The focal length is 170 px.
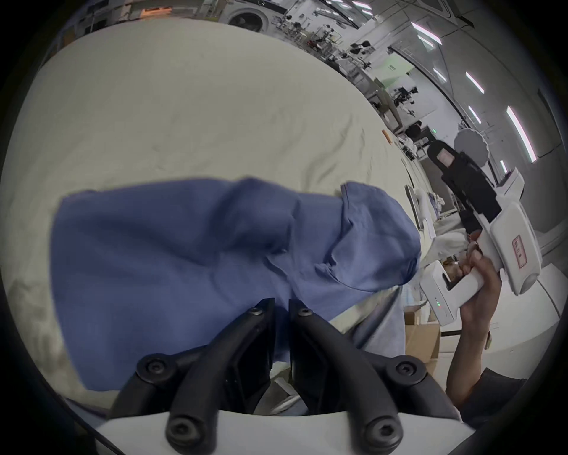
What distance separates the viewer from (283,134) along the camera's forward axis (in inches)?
8.14

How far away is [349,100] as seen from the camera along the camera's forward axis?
502 mm

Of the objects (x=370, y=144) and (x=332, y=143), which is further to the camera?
(x=370, y=144)

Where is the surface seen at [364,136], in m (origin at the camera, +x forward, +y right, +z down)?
(0.396, 0.226, -0.258)

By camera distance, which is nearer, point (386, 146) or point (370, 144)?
point (370, 144)

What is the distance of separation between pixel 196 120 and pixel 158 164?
70mm

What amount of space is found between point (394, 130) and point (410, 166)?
0.948 metres

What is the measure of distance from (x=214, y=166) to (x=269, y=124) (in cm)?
10.9

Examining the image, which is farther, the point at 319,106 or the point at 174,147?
the point at 319,106

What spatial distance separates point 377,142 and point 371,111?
45.5 centimetres

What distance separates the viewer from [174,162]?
0.394ft

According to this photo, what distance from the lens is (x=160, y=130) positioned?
0.117m

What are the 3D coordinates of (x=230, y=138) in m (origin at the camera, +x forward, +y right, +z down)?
(0.159, -0.058, -0.097)

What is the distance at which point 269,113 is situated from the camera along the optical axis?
0.206 m

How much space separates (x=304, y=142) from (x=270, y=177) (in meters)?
0.099

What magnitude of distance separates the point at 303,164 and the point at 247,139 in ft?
0.256

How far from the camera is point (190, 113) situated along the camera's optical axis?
0.140m

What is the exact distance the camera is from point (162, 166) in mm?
113

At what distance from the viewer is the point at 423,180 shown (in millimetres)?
1759

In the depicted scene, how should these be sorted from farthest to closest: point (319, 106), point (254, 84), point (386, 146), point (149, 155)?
point (386, 146), point (319, 106), point (254, 84), point (149, 155)

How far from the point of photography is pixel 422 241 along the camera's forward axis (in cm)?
44.6

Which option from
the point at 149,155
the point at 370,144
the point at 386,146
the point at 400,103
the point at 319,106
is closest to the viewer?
the point at 149,155

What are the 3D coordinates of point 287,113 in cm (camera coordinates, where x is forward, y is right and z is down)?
(22.9, 0.4, -18.3)
